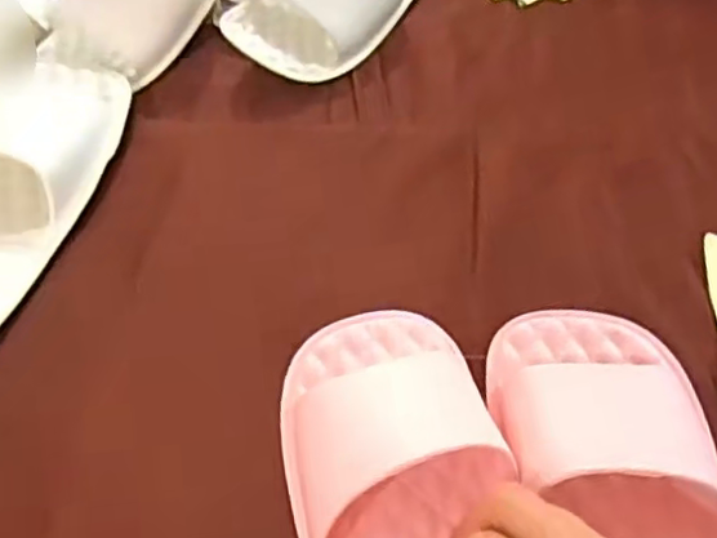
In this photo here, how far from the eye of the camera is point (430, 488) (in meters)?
0.370

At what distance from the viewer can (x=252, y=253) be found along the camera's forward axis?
0.491 metres

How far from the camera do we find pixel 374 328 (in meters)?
0.425

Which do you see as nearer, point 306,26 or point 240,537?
point 240,537

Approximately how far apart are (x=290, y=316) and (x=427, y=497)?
14.1 centimetres

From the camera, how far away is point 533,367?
40.0 centimetres

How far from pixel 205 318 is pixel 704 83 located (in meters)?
0.376

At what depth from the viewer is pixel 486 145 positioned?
53.3cm

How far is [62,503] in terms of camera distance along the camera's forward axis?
39.7cm

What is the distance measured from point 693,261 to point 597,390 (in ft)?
0.378

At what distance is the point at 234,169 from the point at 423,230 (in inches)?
5.36

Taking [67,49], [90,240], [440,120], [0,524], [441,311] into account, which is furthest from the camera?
[67,49]

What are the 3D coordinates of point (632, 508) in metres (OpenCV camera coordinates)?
(0.123, 0.107, 0.364)

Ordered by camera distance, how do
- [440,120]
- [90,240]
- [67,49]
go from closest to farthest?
[90,240], [440,120], [67,49]

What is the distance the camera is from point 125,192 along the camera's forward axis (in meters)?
0.523

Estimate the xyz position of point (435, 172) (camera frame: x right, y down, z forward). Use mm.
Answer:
(50, -63, 519)

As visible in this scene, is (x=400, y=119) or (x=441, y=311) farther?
(x=400, y=119)

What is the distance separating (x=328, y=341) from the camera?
416 millimetres

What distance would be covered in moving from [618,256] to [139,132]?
328 millimetres

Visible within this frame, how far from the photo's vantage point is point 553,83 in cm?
56.6

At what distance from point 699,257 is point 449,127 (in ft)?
0.601

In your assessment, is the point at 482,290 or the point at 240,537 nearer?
the point at 240,537

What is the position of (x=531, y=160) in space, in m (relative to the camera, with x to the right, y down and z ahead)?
(0.112, -0.070, 0.519)
